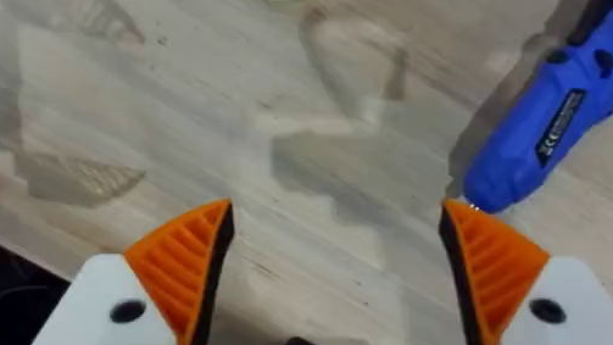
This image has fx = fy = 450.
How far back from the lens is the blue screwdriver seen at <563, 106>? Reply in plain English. The blue screwdriver seen at <563, 106> sits 26.4 centimeters from the camera.
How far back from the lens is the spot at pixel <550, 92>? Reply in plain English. The spot at pixel <550, 92> sits 26.7 centimeters from the camera.
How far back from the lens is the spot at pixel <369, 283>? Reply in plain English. The spot at pixel <369, 283> sits 37.2 centimeters from the camera.
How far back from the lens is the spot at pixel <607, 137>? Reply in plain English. The spot at pixel <607, 137> sits 30.7 centimeters from the camera.
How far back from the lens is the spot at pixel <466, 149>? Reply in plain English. The spot at pixel <466, 149> sits 32.3 centimeters from the camera.
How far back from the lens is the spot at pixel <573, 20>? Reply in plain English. The spot at pixel <573, 20> sits 28.6 centimeters from the camera.
